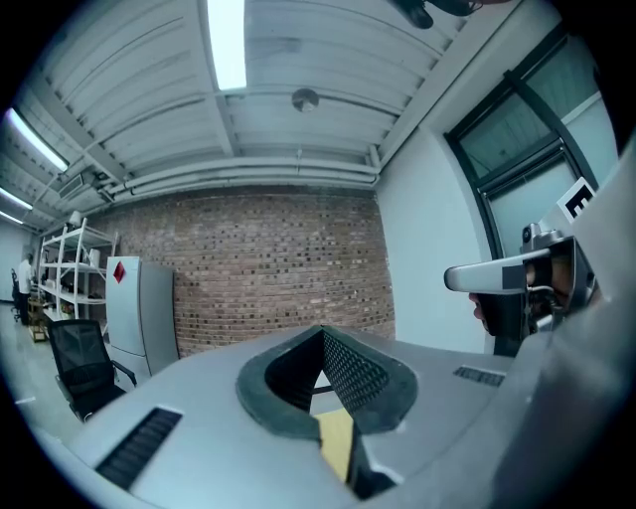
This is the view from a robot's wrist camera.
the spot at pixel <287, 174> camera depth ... 151 centimetres.
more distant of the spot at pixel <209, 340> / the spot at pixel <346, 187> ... The spot at pixel <346, 187>.
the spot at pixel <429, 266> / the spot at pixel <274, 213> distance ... 172 centimetres.
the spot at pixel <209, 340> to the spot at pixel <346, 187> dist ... 245 centimetres.
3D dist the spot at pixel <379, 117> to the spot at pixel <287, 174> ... 117 centimetres.
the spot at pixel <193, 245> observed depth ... 137 centimetres.
